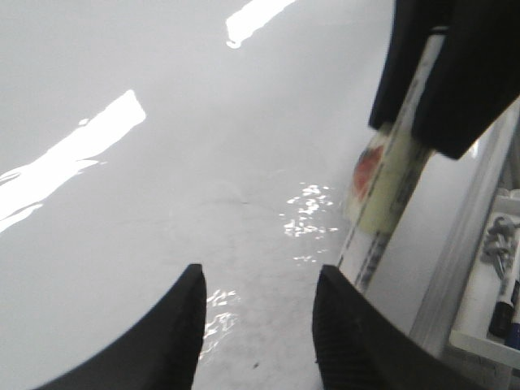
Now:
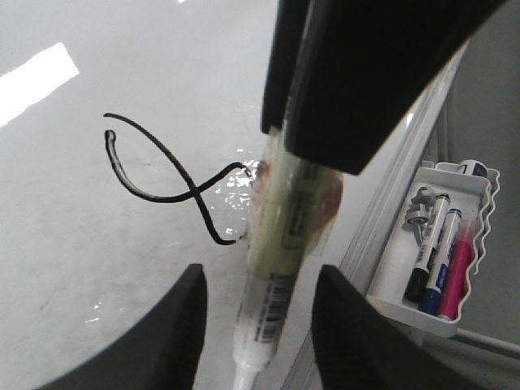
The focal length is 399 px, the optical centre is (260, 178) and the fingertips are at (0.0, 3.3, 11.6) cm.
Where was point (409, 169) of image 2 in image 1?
[485, 200]
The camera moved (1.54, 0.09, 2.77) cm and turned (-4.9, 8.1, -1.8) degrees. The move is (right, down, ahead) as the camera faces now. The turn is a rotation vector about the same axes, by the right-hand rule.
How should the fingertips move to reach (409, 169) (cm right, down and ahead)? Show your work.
Match in image 1: (485, 200)
Lens distortion: small
Corrected for the turn = (485, 200) rotated by (4.9, -8.1, 1.8) degrees = (415, 171)
Disparity in x = 415 − 409 = 6 px, too small to triangulate
Estimated depth ≈ 30.2 cm
Right of the camera = (x − centre x) × depth / focal length = (409 − 260) × 30.2 / 399 = 11.3 cm
Down from the camera = (y − centre y) × depth / focal length = (169 − 178) × 30.2 / 399 = -0.7 cm
Offset = (right, down, depth) − fingertips = (11.3, -0.7, 30.2) − (0.0, 3.3, 11.6) = (11.3, -4.0, 18.6) cm
Between the fingers? no
